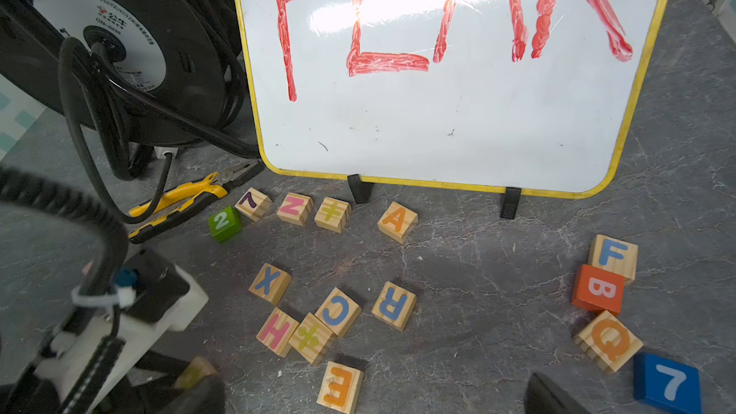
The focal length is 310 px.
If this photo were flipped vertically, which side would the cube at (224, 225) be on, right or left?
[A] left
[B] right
A
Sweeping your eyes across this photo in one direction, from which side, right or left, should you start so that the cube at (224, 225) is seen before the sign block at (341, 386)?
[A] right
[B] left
B
